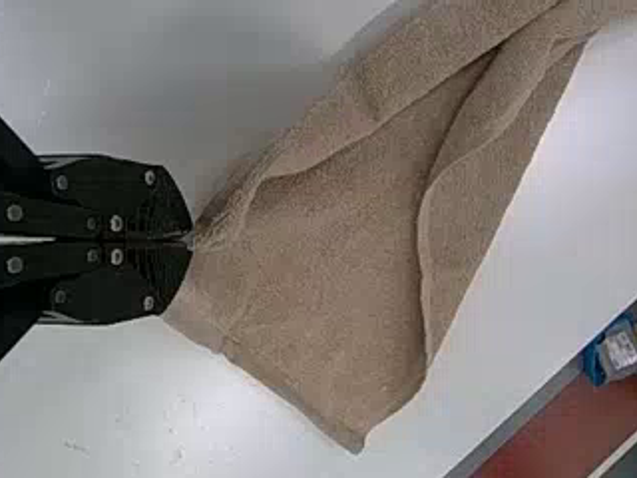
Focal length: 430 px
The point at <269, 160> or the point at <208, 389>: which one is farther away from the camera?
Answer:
the point at <208, 389>
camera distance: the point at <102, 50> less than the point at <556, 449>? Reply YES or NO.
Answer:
YES
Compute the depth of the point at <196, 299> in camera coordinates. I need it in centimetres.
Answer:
approximately 28.4cm
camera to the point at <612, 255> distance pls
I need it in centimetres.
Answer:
approximately 42.6cm
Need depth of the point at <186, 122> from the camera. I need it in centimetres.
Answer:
approximately 25.0cm
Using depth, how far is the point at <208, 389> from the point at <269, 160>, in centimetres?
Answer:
approximately 17.2cm
